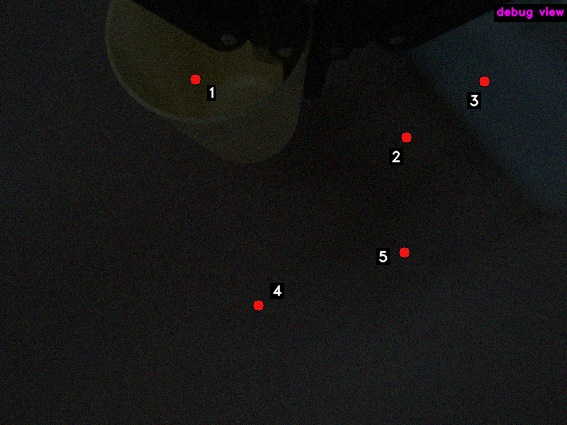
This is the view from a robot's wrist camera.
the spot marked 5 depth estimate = 23.9 cm
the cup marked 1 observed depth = 18.6 cm
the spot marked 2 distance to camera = 26.4 cm
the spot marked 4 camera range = 25.7 cm
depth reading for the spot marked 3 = 25.6 cm
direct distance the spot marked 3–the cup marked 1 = 21.3 cm
